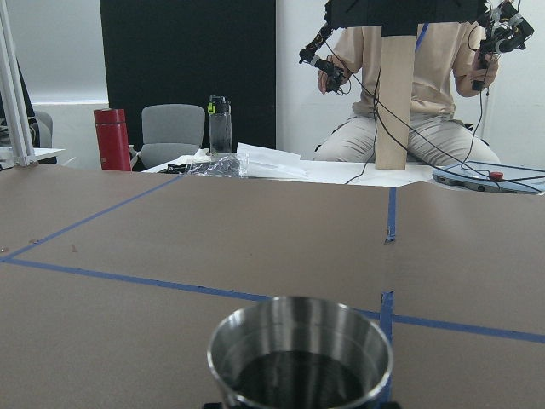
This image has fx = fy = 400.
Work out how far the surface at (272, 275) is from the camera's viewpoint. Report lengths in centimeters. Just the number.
38.6
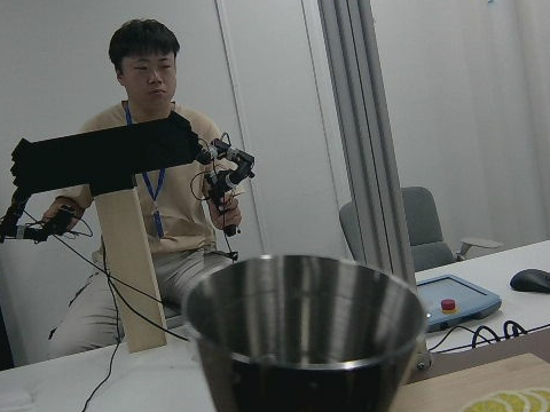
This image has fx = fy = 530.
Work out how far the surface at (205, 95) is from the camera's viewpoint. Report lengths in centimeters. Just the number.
257.2
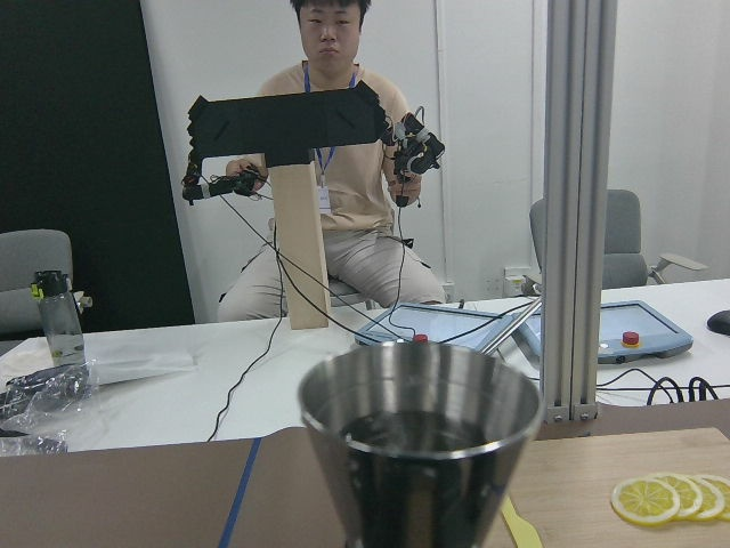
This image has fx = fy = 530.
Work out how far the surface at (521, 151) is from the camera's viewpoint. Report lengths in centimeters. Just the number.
248.6
